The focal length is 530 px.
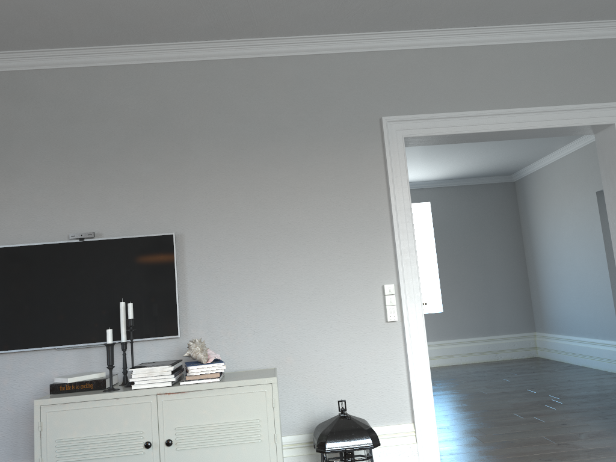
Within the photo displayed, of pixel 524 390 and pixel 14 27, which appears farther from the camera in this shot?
pixel 524 390

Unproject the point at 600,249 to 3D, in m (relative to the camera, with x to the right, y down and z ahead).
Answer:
(3.41, 0.25, 6.23)

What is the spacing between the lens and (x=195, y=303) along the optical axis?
3.13 m

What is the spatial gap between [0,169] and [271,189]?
1613mm

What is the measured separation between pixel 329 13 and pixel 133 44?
1202 mm

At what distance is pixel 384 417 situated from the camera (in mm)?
3104

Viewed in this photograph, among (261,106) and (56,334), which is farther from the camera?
(261,106)

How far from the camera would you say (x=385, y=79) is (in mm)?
3397

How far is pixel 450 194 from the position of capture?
815 centimetres

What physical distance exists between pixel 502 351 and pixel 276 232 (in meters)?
5.81

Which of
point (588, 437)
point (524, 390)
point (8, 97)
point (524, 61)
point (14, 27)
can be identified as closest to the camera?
point (14, 27)

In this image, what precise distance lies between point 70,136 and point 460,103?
2.43 m

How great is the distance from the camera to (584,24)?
11.3ft

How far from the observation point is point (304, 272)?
320 cm

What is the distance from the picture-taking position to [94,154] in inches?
127

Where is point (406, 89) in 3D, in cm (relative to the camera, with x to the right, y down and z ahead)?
(63, -88, 339)

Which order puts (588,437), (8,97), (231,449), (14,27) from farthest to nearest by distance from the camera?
(588,437), (8,97), (14,27), (231,449)

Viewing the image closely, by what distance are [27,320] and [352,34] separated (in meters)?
2.57

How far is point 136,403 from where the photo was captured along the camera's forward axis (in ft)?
8.33

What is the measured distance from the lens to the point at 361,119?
3.35 meters

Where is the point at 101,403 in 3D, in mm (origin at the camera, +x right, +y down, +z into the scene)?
(-981, 837, 2532)

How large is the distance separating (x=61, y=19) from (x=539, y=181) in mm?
6520

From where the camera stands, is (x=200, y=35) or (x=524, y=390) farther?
(x=524, y=390)
